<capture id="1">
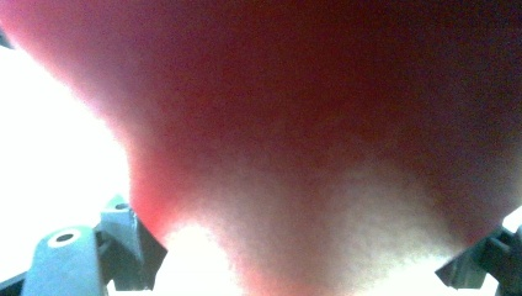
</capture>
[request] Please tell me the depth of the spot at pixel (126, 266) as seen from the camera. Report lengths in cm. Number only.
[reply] 7.5
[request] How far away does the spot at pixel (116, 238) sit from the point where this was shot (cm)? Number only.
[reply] 7.2
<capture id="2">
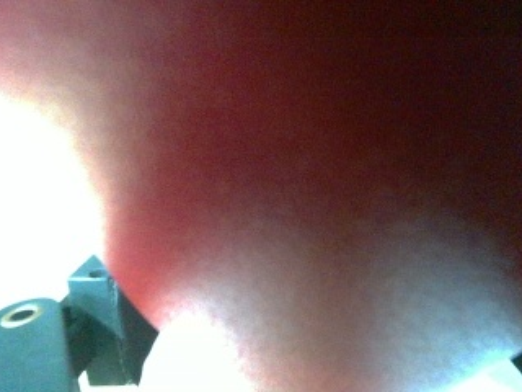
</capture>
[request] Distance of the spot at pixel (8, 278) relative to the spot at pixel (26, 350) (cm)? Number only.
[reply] 13.5
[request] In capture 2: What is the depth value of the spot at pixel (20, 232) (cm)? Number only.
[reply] 18.8
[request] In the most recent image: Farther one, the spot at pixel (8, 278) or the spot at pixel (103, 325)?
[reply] spot at pixel (8, 278)
